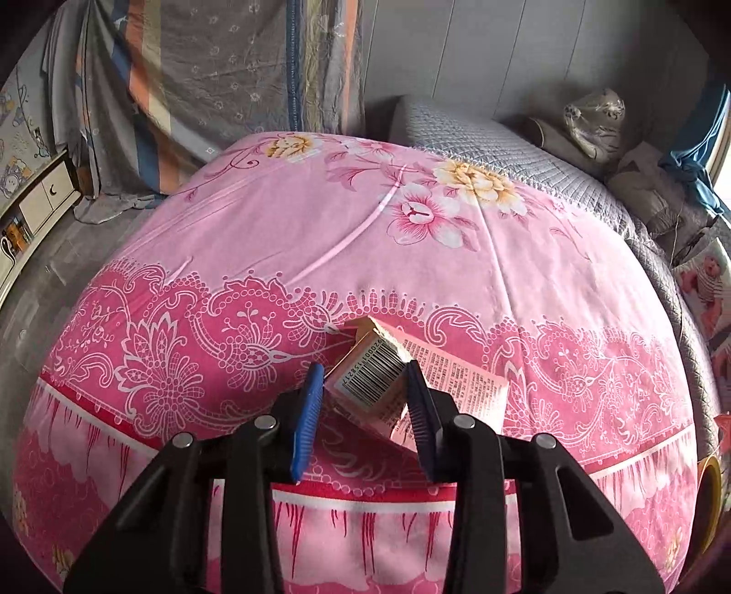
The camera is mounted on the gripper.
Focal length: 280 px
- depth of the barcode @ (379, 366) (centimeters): 12.3
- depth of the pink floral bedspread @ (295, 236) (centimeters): 22.0
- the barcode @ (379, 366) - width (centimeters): 1.8
